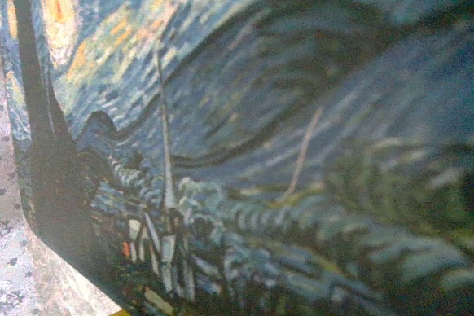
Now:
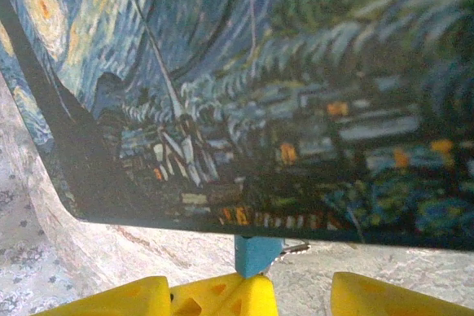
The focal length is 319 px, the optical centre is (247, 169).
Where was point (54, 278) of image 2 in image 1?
[14, 261]
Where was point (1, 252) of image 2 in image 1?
out of view
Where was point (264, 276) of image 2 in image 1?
out of view
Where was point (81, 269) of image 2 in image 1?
[49, 264]
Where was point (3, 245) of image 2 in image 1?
out of view
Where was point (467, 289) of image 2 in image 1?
out of view
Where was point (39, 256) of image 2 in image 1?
[7, 232]
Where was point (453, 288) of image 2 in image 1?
out of view
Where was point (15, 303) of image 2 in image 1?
out of view
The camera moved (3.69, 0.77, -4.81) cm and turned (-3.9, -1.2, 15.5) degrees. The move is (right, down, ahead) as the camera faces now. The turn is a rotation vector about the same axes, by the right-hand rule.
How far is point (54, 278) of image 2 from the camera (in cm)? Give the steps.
Match in image 1: (14, 261)
Lens distortion: small
Corrected for the turn = (14, 261) rotated by (3.9, 1.2, -15.5) degrees = (58, 292)
Shift in y = 292 − 278 = 14 px
Pixels from centre = 292 − 169 = 123 px
Depth = (focal length × move down − pixels from centre × move ahead) / shift = (319 × 0.77 − 123 × (-4.81)) / 14 = (245.63 − (-591.63)) / 14 = 837.26 / 14 = 59.8 cm
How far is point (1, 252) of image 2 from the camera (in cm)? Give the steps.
Match in image 1: out of view, so can't triangulate
Depth ≈ 54.9 cm
